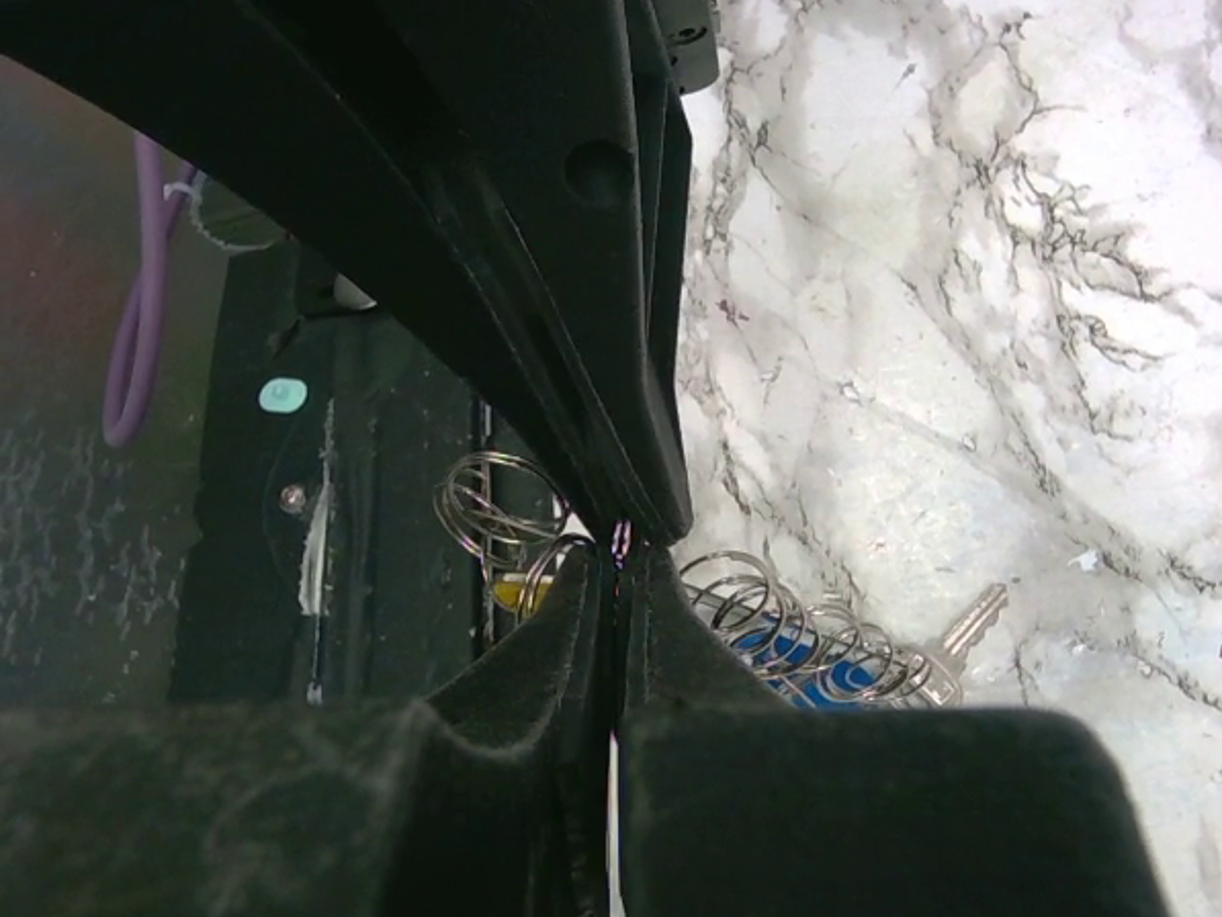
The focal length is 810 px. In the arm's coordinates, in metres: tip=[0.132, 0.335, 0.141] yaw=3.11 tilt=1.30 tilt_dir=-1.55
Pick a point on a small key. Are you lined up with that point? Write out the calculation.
Small key: pixel (948, 653)
Spot straight below the gripper: (720, 678)
Offset right in the picture ≈ 0.073 m
Offset up in the picture ≈ 0.003 m
Picture right, in the arm's axes = (cos(yaw), sin(yaw)) = (cos(3.11), sin(3.11)) = (-1.000, 0.032)
Picture up, in the arm's axes = (-sin(yaw), cos(yaw)) = (-0.032, -1.000)
Move = offset right · picture right + offset up · picture up = 0.073 · (-1.000, 0.032) + 0.003 · (-0.032, -1.000) = (-0.073, -0.001) m
Goal = tip + move = (0.132, 0.335) + (-0.073, -0.001) = (0.059, 0.334) m
Length of the move = √((-0.073)² + (-0.001)²) = 0.073 m
Lined up (within 0.02 m)? 0.073 ≥ 0.02, so no
